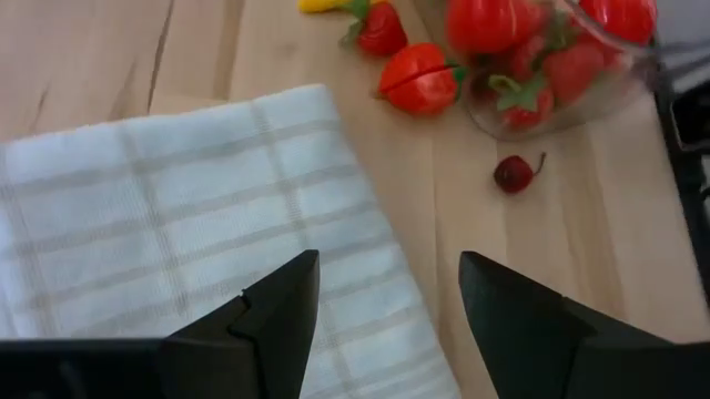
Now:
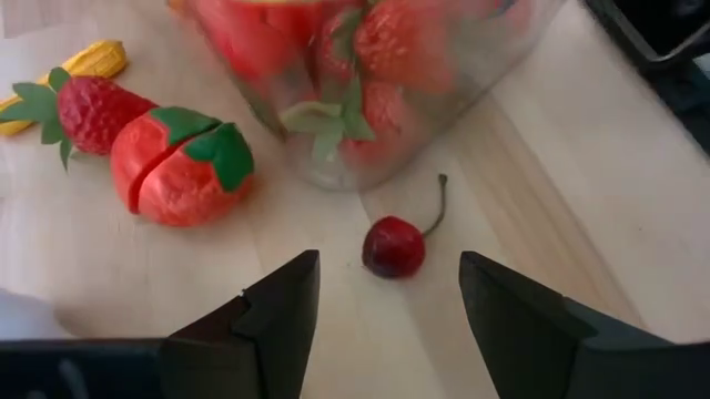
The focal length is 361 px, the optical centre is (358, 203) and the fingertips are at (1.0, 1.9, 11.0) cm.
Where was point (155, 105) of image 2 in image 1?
[407, 37]
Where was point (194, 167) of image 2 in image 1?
[450, 81]
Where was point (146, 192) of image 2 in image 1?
[418, 82]
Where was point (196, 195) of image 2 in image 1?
[442, 96]
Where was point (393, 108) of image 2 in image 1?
[549, 102]
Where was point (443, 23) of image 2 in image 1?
[595, 74]
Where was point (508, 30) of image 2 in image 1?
[612, 94]
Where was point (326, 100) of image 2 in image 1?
[516, 81]
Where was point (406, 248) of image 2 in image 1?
[518, 178]
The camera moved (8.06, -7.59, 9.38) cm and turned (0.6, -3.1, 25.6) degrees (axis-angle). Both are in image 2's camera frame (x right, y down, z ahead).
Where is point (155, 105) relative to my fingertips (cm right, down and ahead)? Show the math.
Match in image 1: (407, 37)
Lens distortion: small
Without the rotation = (407, 37) rotated by (-0.6, 3.1, -25.6) degrees = (350, 32)
Shift in x = 350 − 155 = 195 px
Pixels from centre = 350 − 358 = -8 px
Depth = (focal length × move right − pixels from centre × move ahead) / shift = (361 × 8.06 − (-8) × 9.38) / 195 = (2909.66 − (-75.04)) / 195 = 2984.7 / 195 = 15.3 cm
Right of the camera = (x − centre x) × depth / focal length = (155 − 358) × 15.3 / 361 = -8.6 cm
Down from the camera = (y − centre y) × depth / focal length = (105 − 203) × 15.3 / 361 = -4.2 cm
From the fingertips = (right, down, depth) − fingertips = (-8.6, -4.2, 15.3) − (1.0, 1.9, 11.0) = (-9.6, -6.1, 4.3) cm
Would the fingertips close on that exact spot? no
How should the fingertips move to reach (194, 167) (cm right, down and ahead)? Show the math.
Match in image 1: (450, 81)
Lens distortion: small
Without the rotation = (450, 81) rotated by (-0.6, 3.1, -25.6) degrees = (408, 52)
Shift in x = 408 − 194 = 214 px
Pixels from centre = 408 − 358 = 50 px
Depth = (focal length × move right − pixels from centre × move ahead) / shift = (361 × 8.06 − 50 × 9.38) / 214 = (2909.66 − 469) / 214 = 2440.66 / 214 = 11.4 cm
Right of the camera = (x − centre x) × depth / focal length = (194 − 358) × 11.4 / 361 = -5.2 cm
Down from the camera = (y − centre y) × depth / focal length = (167 − 203) × 11.4 / 361 = -1.1 cm
From the fingertips = (right, down, depth) − fingertips = (-5.2, -1.1, 11.4) − (1.0, 1.9, 11.0) = (-6.2, -3.0, 0.4) cm
Would the fingertips close on that exact spot? no
